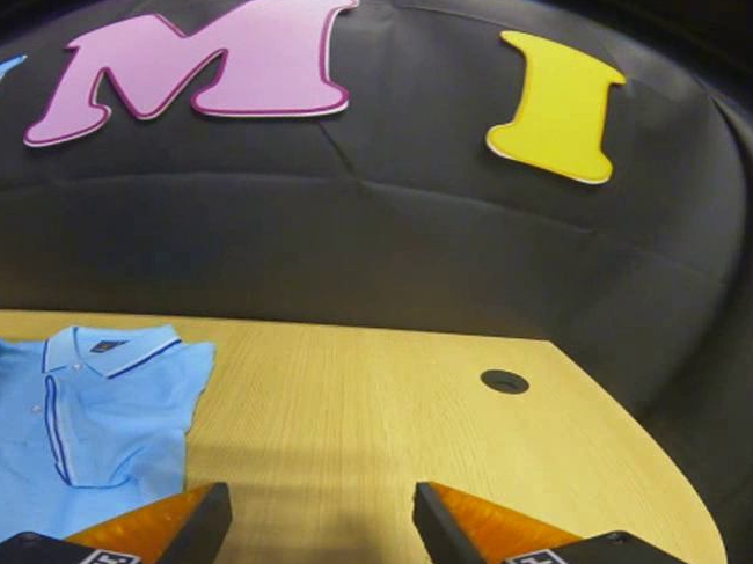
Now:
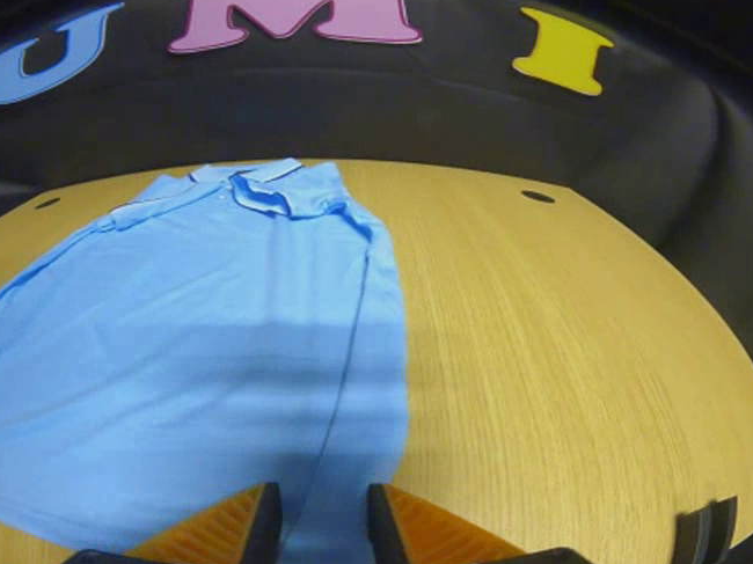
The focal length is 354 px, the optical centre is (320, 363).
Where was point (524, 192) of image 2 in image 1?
[492, 370]
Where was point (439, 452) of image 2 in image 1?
out of view
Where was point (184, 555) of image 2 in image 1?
on the gripper
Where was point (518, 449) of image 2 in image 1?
out of view
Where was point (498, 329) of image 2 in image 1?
out of view
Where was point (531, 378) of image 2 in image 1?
out of view
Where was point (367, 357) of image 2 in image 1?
out of view
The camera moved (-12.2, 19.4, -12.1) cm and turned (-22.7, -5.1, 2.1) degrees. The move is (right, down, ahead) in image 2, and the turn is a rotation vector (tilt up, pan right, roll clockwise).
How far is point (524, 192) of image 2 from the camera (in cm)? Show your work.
Same point in image 1: (492, 370)
Lens distortion: too large to triangulate
Estimated depth ≈ 44.7 cm
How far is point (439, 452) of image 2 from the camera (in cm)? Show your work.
Same point in image 1: out of view, so can't triangulate
Estimated depth ≈ 16.9 cm
